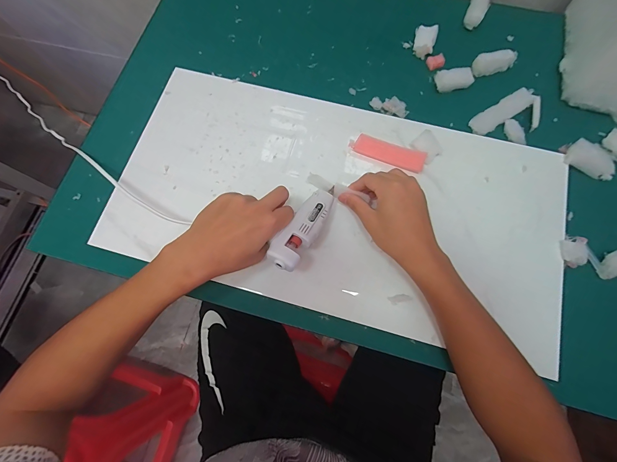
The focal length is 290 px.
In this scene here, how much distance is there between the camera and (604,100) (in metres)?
0.420

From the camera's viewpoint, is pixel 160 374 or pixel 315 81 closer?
pixel 315 81

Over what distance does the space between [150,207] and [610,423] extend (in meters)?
1.498

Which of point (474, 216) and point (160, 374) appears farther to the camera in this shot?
point (160, 374)

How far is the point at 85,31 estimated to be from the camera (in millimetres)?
947

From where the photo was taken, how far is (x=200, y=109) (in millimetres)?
443

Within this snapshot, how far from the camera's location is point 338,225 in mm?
388

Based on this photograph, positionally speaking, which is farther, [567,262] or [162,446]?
[162,446]

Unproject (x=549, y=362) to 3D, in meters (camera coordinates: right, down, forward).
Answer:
(0.277, 0.151, 0.336)

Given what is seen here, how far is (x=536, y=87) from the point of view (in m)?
0.451

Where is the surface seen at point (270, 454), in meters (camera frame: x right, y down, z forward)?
(-0.045, 0.270, 0.353)

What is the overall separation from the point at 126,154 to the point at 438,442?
4.047ft

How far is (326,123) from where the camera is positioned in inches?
17.12

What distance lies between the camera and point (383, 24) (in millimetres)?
493

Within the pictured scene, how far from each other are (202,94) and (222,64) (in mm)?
73

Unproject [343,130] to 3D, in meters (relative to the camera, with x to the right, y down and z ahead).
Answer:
(0.052, -0.147, 0.430)

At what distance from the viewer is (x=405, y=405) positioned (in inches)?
19.66

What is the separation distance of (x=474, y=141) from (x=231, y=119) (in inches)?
13.90

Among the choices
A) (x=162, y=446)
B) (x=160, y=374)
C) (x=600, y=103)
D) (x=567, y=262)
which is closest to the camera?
(x=567, y=262)

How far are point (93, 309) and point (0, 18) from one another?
1.358 metres

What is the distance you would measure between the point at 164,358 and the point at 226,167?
0.924m

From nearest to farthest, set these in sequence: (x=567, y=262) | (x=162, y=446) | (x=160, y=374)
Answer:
(x=567, y=262)
(x=162, y=446)
(x=160, y=374)

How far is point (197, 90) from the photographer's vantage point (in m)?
0.456
